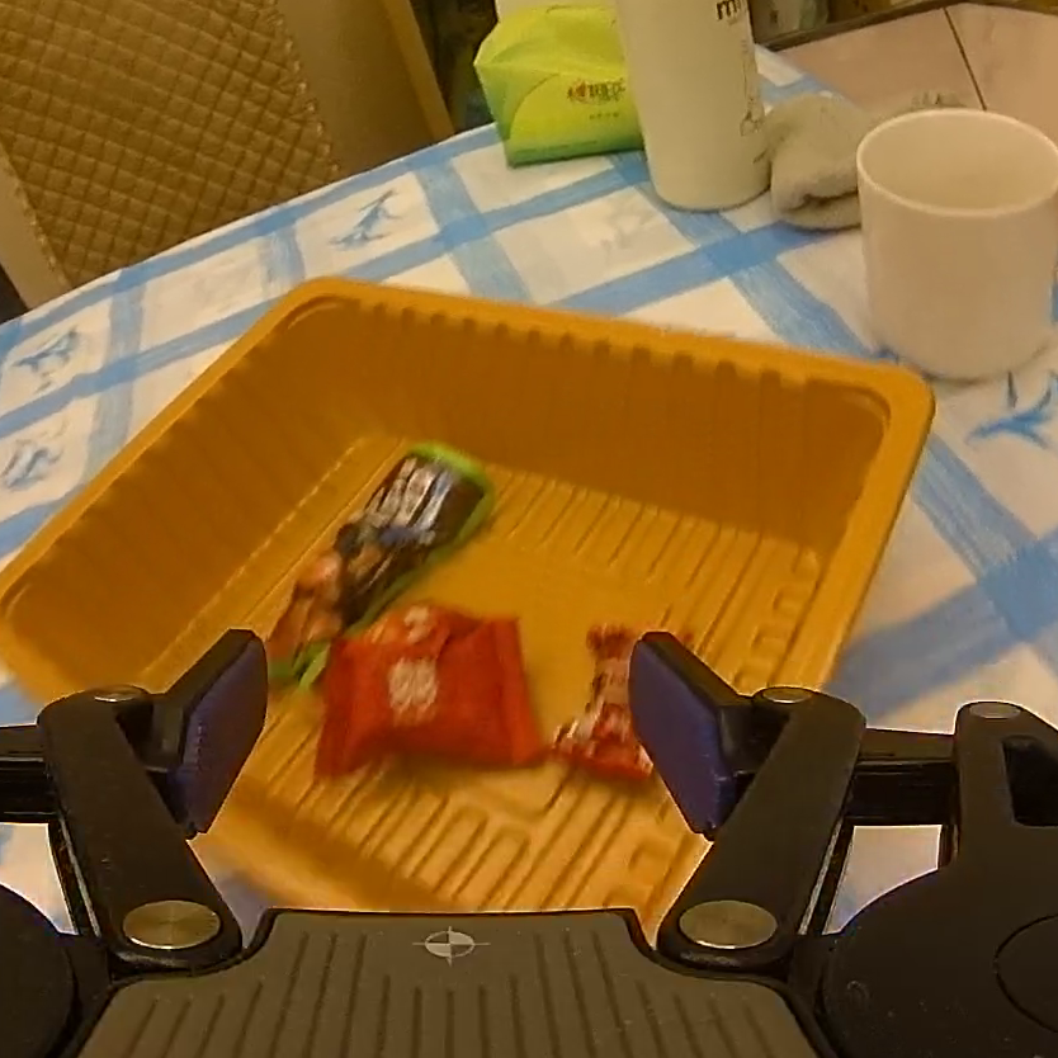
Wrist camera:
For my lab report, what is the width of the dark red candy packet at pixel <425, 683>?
about 6.4 centimeters
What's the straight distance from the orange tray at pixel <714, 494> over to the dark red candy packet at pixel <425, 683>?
about 12.0 centimeters
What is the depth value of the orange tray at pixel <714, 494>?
about 32.1 centimeters
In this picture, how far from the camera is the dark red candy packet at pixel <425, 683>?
about 28.3 centimeters
